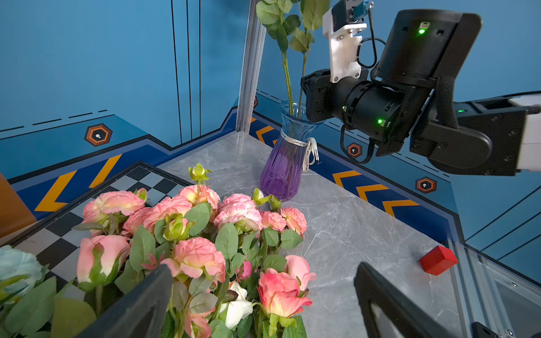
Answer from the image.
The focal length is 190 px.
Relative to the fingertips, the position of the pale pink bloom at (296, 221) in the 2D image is higher.
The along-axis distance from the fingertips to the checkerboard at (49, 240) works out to 148mm.
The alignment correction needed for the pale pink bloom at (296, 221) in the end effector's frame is 64mm right and 183mm down.
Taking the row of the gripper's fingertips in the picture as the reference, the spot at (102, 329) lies below it.
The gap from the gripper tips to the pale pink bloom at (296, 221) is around 307mm.
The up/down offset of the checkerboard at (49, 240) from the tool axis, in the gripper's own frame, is 138mm down.
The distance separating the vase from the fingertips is 362mm.
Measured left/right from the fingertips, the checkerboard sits 329mm left.
